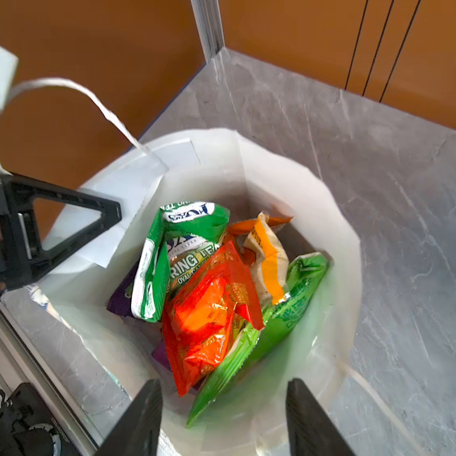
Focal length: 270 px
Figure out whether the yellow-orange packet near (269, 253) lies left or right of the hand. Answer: right
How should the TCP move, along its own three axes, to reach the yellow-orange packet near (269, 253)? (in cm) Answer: 3.7 centimetres to the right, 2.8 centimetres down, 14.3 centimetres forward
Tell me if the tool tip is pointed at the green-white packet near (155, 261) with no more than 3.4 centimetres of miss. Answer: no
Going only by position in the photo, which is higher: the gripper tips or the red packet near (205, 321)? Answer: the red packet near (205, 321)
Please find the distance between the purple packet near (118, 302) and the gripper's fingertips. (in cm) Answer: about 22.4 centimetres
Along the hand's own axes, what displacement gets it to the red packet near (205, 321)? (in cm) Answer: 1.6 centimetres to the left, 5.9 centimetres down, 10.0 centimetres forward
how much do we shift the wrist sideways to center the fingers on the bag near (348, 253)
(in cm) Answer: 8.1 centimetres to the right
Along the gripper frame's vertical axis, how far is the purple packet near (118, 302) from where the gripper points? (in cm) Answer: 9.7 centimetres down
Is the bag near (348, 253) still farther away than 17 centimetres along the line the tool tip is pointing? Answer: no
